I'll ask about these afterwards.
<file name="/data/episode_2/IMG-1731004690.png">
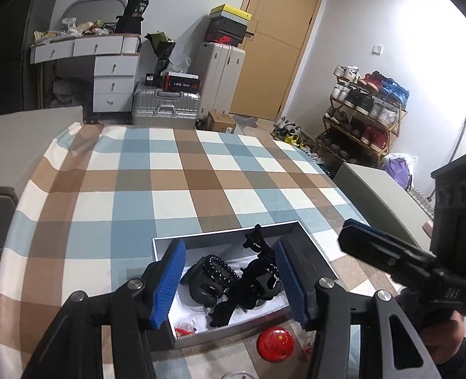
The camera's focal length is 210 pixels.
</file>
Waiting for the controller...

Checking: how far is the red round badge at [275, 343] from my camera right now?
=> 17.4 centimeters.
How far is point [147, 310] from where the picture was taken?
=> 6.2 centimeters.
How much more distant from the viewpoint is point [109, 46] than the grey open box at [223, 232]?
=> 78.9 centimeters.
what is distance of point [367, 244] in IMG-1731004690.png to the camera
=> 10.2 centimeters.
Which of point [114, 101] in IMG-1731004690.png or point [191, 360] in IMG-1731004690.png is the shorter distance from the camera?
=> Point [191, 360] in IMG-1731004690.png.
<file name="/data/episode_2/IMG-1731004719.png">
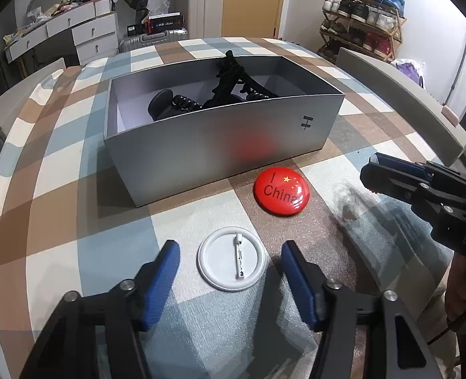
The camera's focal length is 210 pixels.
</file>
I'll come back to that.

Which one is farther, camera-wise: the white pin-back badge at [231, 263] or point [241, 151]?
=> Point [241, 151].
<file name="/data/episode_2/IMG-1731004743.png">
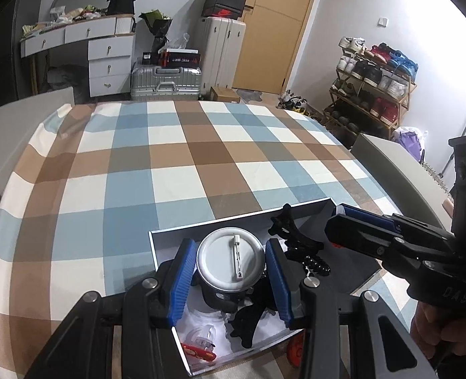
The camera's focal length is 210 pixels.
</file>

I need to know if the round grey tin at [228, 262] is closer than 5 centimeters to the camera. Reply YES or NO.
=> NO.
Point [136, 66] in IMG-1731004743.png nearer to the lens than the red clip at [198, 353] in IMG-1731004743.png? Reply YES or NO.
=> NO.
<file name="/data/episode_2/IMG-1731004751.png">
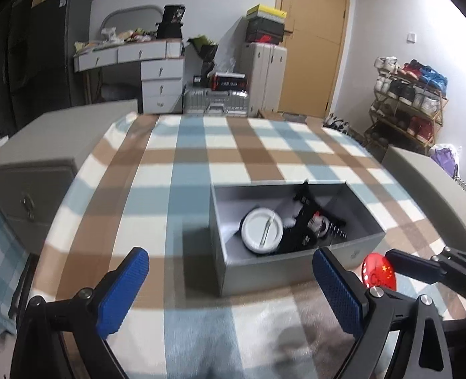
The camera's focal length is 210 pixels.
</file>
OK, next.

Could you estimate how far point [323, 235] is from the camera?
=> 21.1 centimeters.
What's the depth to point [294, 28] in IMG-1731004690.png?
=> 175.0 centimeters.
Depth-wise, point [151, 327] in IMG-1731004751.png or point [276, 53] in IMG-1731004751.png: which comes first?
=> Point [151, 327] in IMG-1731004751.png.
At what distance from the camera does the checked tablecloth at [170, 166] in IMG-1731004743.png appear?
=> 28.2 centimeters.
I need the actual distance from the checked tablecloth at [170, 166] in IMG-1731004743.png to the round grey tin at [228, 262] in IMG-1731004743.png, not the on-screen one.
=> 20.0 centimeters.
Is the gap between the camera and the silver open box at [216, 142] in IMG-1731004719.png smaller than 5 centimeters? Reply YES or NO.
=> NO.
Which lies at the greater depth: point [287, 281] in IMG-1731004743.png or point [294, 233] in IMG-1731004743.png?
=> Point [294, 233] in IMG-1731004743.png.
